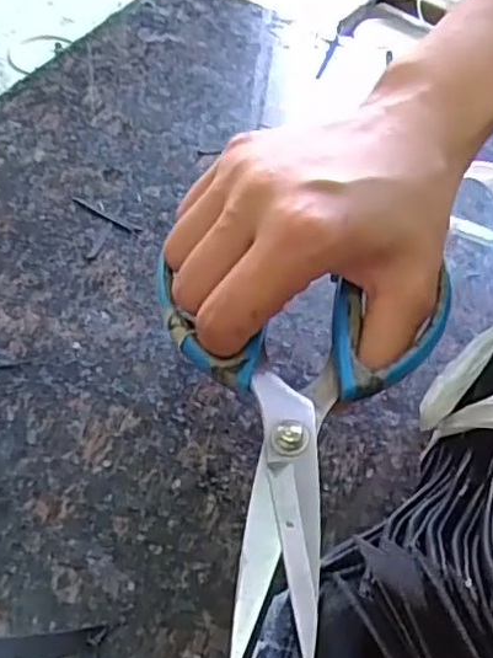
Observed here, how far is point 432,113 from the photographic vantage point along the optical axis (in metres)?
0.270

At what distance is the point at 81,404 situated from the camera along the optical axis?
0.314 metres

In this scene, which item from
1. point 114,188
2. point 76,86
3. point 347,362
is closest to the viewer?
point 347,362

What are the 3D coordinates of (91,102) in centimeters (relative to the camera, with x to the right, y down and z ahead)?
(-9.8, -14.4, 44.1)

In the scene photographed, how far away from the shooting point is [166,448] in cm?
30.4

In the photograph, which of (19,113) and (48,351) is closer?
(48,351)

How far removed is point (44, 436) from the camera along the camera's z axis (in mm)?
303

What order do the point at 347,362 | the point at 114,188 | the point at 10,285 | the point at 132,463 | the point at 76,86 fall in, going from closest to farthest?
1. the point at 347,362
2. the point at 132,463
3. the point at 10,285
4. the point at 114,188
5. the point at 76,86

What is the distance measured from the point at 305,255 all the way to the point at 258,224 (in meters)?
0.021

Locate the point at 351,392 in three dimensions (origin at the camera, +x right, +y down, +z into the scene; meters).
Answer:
(0.038, 0.023, 0.253)

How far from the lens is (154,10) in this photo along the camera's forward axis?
1.666ft

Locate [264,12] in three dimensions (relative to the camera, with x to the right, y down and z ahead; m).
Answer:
(0.014, -0.240, 0.522)

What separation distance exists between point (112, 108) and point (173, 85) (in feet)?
0.153

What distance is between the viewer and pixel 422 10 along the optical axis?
55.8 centimetres

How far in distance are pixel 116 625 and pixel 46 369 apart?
0.385 feet

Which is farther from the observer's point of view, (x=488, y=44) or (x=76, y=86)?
(x=76, y=86)

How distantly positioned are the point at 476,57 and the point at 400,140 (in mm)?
52

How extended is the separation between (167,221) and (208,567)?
0.189 meters

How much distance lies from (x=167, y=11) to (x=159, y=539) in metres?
0.394

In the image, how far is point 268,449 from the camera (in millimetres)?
240

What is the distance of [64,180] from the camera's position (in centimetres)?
39.6

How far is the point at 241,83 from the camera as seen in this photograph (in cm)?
46.7

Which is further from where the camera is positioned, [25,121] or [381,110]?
[25,121]
